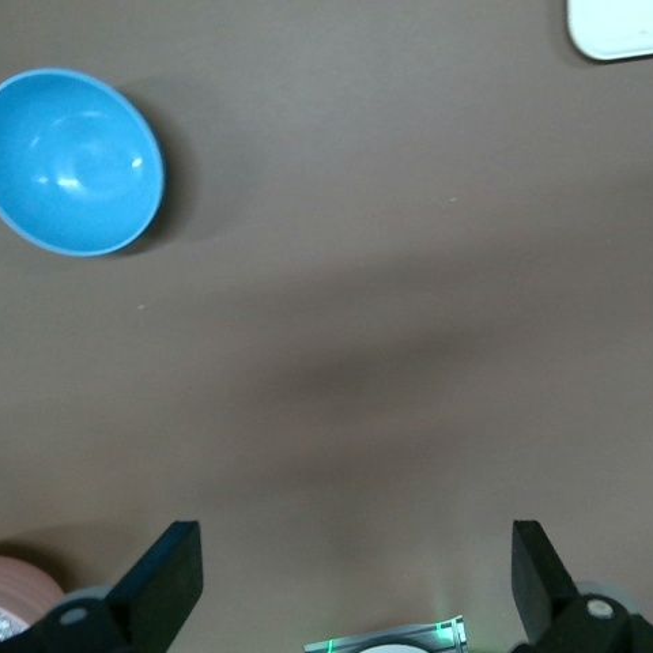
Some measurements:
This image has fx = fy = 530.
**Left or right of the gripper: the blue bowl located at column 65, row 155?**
left

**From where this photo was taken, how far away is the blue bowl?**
17.1 inches

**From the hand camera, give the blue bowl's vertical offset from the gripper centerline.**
7.3 inches up

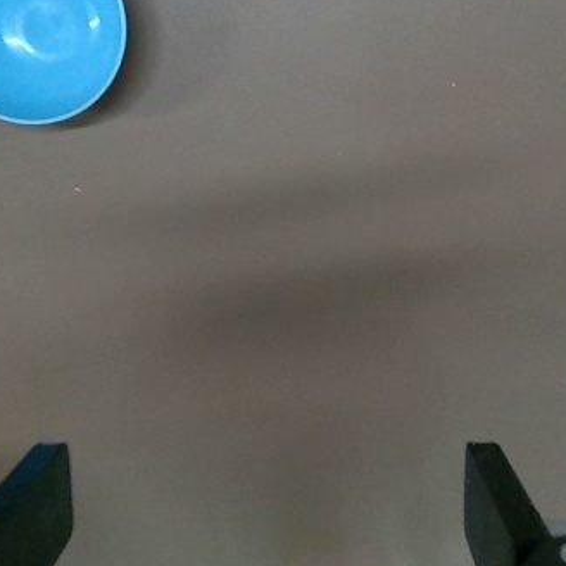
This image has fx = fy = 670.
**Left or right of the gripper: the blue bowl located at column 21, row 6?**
left

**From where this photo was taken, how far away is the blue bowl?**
19.0 inches

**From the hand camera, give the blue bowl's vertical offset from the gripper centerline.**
7.0 inches up

